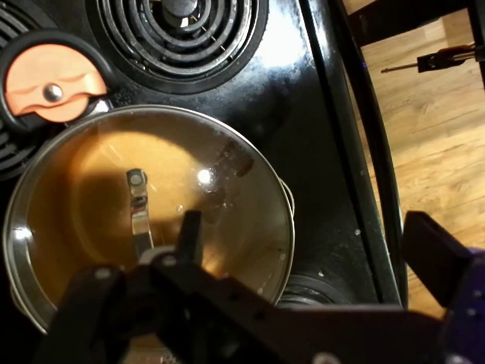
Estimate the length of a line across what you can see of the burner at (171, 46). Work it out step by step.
Physical size ~ 16.0 cm
Edges: (102, 46), (256, 46)
Size in the image = 256 - 102 = 154 px
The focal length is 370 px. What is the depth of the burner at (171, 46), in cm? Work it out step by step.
Depth = focal length * physical size / size in the image = 370 * 16.0 / 154 = 38.4 cm
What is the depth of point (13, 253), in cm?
28.9
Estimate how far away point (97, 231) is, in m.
0.42
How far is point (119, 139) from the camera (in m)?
0.39
